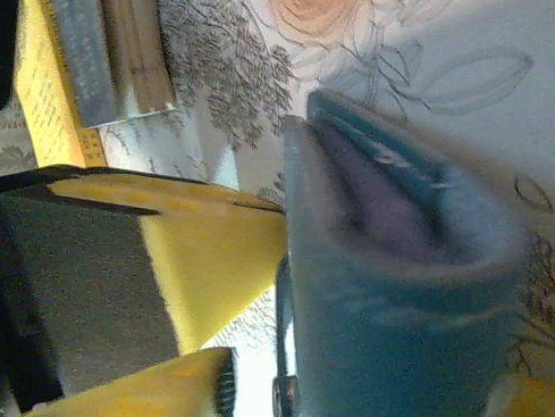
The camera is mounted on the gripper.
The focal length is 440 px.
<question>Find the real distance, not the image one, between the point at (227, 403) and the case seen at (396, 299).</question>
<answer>48 millimeters</answer>
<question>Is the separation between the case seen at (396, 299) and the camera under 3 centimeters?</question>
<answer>no</answer>
